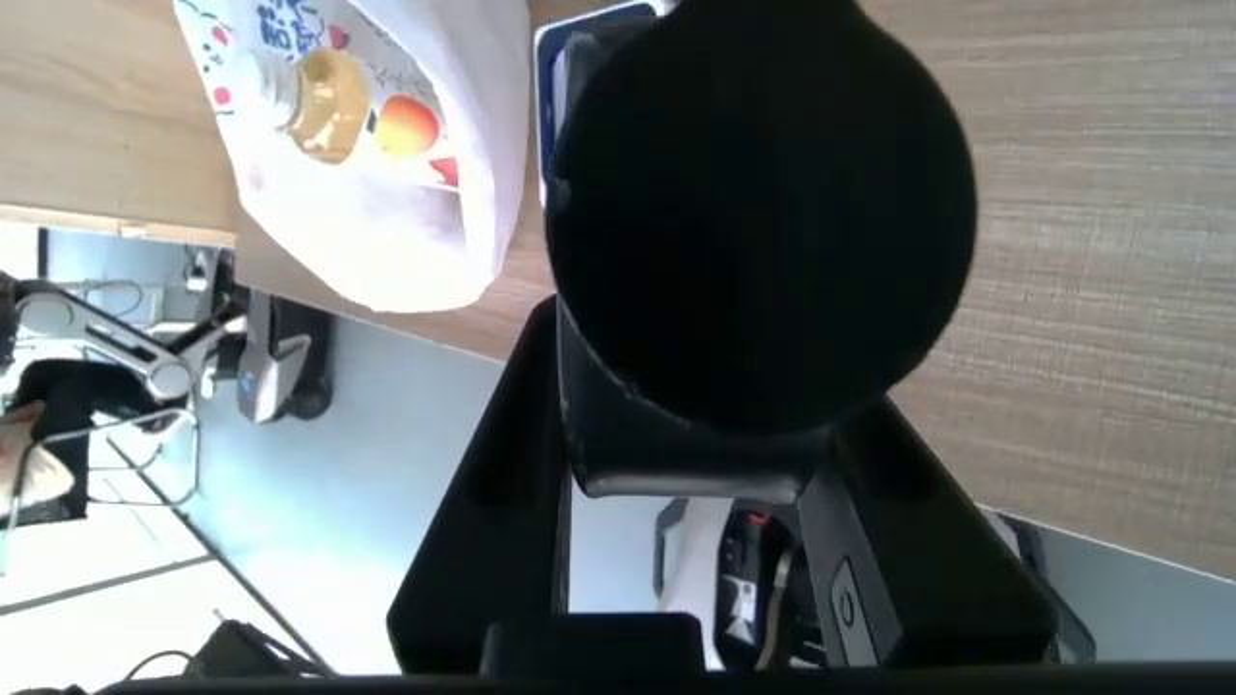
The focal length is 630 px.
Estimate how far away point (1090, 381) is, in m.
0.259
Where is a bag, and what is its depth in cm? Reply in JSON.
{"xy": [400, 242], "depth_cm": 44.2}
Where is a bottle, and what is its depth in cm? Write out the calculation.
Pixel: (319, 99)
Edges: (339, 163), (341, 53)
Size in the image = √((341 - 339)² + (163 - 53)²) = 110 px
Actual size ≈ 6.3 cm
Depth = focal length · actual size / size in the image = 630 · 6.3 / 110 = 36.1 cm
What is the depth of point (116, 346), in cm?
163.9
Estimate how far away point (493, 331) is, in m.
0.499
